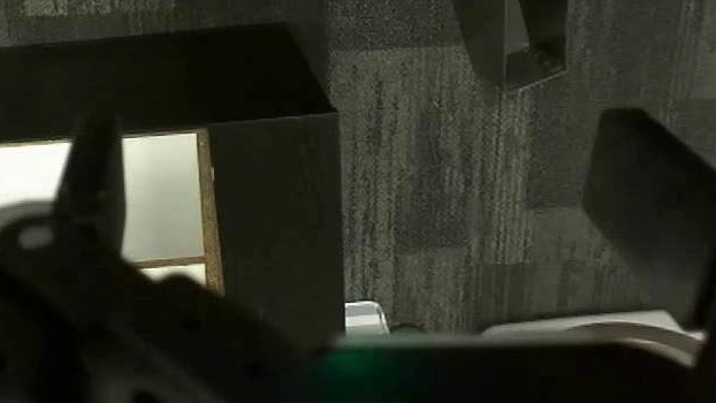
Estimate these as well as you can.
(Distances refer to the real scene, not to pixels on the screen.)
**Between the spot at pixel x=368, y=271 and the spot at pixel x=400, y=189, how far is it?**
Looks like 11 centimeters.

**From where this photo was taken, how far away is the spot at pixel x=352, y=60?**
91 centimeters.

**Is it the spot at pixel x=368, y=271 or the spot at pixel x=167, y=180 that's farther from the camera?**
The spot at pixel x=368, y=271.

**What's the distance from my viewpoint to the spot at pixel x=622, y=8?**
Roughly 94 centimeters from the viewpoint.

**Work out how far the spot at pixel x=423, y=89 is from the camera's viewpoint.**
About 94 centimeters from the camera.

